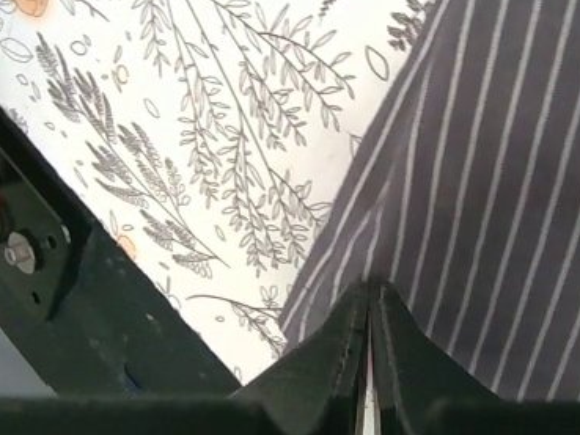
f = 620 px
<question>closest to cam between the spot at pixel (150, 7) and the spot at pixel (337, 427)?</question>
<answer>The spot at pixel (337, 427)</answer>
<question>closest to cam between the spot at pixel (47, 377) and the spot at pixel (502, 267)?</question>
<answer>The spot at pixel (502, 267)</answer>
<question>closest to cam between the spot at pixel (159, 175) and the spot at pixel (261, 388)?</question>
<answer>The spot at pixel (261, 388)</answer>
